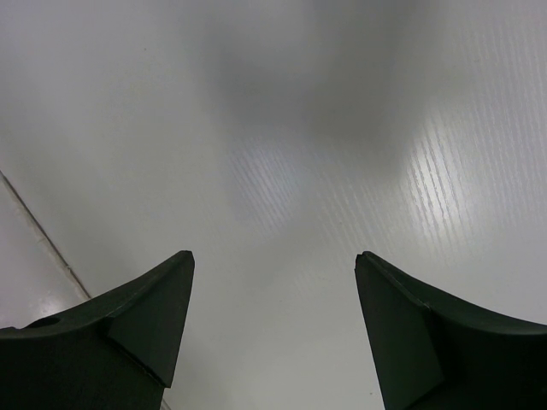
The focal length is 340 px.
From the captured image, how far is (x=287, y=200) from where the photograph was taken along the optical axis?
237mm

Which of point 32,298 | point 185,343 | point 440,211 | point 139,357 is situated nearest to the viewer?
point 139,357

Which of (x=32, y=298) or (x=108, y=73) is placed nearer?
(x=108, y=73)

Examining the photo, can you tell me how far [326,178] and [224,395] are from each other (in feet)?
0.862

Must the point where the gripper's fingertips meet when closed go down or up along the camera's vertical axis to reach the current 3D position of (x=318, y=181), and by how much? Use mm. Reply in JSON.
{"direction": "up", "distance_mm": 40}

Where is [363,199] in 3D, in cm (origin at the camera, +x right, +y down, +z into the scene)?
(5.5, -0.6, 22.2)

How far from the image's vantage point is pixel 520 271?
0.703 feet

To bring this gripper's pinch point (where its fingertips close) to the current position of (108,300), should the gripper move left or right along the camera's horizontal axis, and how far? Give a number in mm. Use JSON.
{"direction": "left", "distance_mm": 44}

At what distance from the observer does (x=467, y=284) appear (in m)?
0.227

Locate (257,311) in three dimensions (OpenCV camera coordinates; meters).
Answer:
(-0.019, 0.087, 0.287)

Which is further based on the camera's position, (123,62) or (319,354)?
(319,354)

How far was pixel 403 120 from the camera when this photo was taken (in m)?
0.196

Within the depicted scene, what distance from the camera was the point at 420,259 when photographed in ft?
0.750

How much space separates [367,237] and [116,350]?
0.601 feet

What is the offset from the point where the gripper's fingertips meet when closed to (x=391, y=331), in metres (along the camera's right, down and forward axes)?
(0.038, 0.017, -0.045)

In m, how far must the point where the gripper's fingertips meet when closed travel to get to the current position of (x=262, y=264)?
0.118

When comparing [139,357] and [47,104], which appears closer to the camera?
[139,357]

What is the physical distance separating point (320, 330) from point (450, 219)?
136 mm

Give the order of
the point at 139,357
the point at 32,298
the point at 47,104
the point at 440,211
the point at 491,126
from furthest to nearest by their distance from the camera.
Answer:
the point at 32,298 > the point at 47,104 > the point at 440,211 > the point at 491,126 > the point at 139,357

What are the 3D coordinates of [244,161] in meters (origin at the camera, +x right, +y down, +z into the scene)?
(-0.025, -0.033, 0.233)

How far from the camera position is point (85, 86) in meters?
0.241

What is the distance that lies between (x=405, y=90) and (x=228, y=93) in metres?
0.108

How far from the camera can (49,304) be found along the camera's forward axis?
35.4cm

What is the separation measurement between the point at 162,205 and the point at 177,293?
0.155 meters

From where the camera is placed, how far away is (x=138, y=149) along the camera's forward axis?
251 mm

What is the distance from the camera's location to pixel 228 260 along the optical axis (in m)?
0.273

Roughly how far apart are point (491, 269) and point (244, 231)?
0.172m
